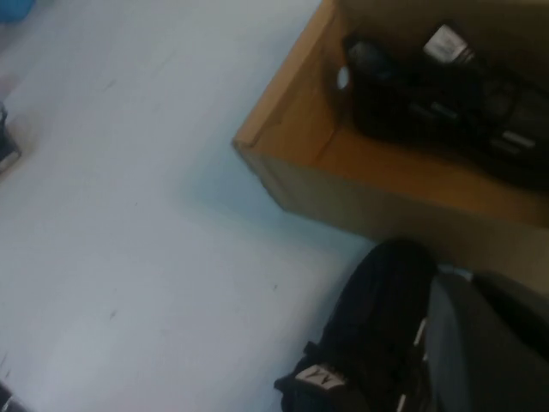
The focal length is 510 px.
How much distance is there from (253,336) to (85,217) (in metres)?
0.331

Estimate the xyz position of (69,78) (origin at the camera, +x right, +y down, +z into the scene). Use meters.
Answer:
(-0.358, -0.242, 0.946)

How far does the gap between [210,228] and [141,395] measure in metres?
0.197

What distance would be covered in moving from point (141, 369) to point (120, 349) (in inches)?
1.60

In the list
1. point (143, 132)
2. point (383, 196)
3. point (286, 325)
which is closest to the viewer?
point (383, 196)

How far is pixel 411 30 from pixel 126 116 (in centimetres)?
46.1

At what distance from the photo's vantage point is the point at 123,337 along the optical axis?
571 mm

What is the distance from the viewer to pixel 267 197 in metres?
0.606

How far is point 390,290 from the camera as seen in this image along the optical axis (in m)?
0.429

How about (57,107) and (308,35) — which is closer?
(308,35)

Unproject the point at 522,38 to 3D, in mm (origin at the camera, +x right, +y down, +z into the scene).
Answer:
(234, -159, 477)

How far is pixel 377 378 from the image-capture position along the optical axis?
0.379m

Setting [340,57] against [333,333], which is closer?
[333,333]

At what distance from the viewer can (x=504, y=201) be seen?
0.486 m

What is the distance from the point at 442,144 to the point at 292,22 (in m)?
0.349

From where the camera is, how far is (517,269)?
416mm

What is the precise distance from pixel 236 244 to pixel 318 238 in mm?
98

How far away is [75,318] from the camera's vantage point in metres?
0.614

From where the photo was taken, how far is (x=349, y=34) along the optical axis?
0.541 m

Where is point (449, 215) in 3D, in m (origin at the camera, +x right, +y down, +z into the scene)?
(0.134, 0.003, 0.383)

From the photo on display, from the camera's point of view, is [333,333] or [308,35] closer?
[333,333]

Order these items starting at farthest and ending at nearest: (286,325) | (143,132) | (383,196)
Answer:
(143,132) > (286,325) > (383,196)

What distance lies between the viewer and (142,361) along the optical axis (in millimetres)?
545
